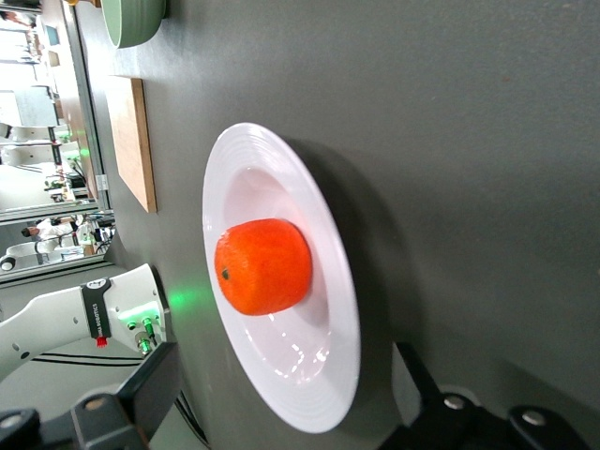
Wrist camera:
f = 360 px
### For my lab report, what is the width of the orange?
6.9 cm

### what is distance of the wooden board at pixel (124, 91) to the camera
65.8 cm

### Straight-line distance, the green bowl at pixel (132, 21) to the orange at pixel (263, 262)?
33.8 cm

